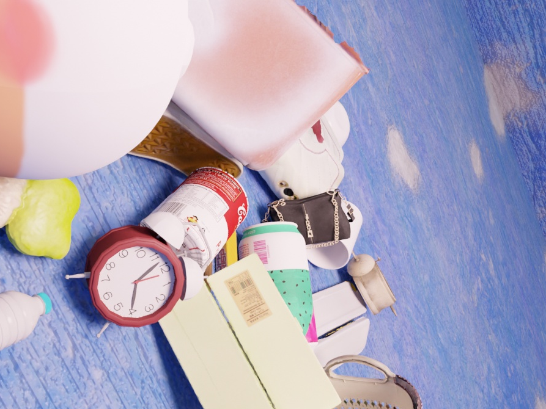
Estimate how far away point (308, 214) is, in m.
0.774
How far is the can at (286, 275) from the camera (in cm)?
72.9
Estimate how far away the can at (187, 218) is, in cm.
63.7
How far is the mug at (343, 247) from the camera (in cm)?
88.3
